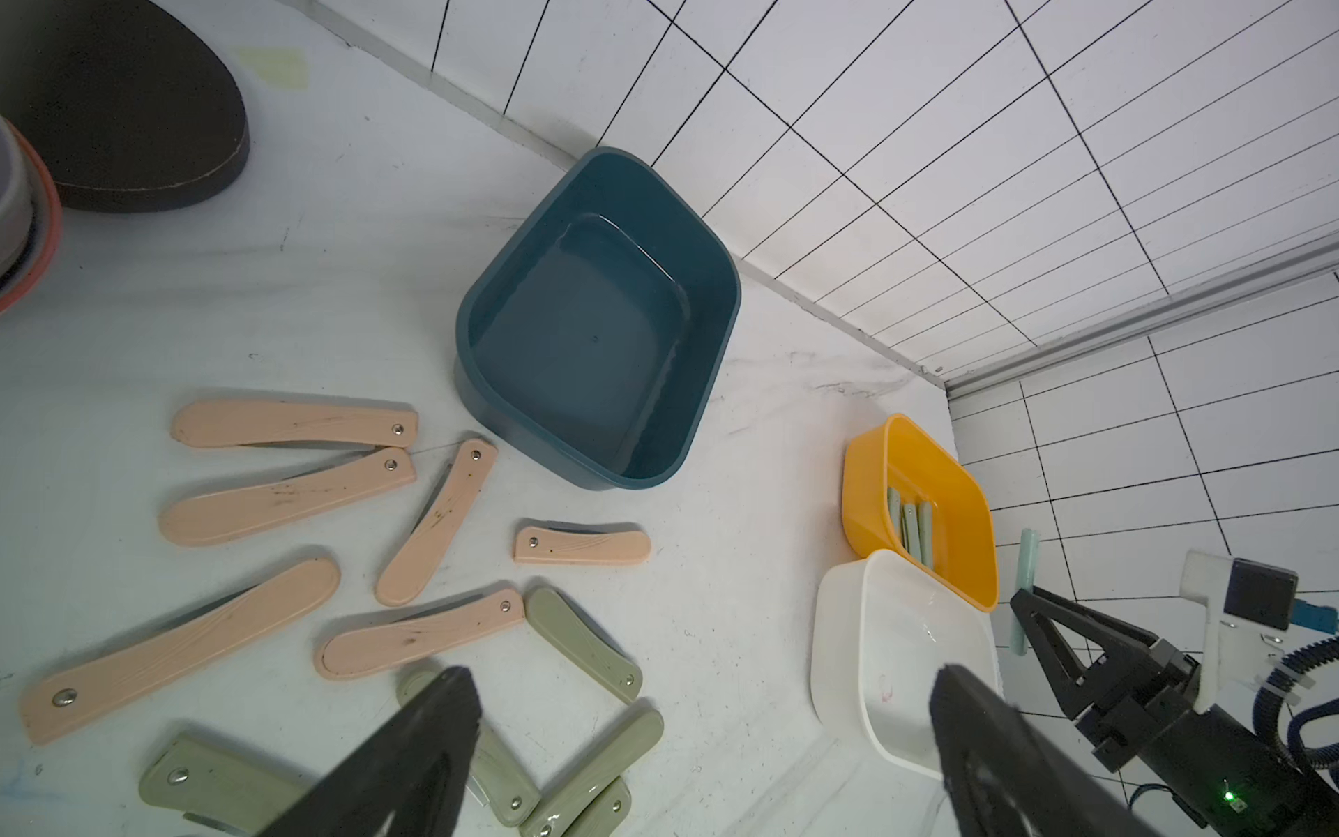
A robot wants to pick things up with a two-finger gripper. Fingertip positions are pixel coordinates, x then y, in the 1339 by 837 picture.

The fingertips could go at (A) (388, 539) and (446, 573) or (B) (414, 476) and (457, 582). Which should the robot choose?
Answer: A

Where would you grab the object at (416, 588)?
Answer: [[404, 500], [474, 536]]

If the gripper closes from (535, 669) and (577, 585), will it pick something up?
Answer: Yes

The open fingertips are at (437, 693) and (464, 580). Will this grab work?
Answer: Yes

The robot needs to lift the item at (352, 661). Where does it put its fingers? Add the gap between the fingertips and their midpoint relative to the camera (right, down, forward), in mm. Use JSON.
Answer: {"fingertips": [[483, 555], [510, 672]], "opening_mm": 66, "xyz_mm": [-119, 109, 284]}

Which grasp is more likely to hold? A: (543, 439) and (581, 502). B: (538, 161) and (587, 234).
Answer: B

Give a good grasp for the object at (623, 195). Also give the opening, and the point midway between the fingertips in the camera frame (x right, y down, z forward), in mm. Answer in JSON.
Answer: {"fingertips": [[521, 189], [568, 248]], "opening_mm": 49, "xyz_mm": [-108, -138, 344]}

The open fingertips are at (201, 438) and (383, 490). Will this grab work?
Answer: No

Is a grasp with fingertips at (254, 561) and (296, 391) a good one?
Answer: Yes

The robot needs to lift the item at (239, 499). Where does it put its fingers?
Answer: [[292, 548], [307, 391]]

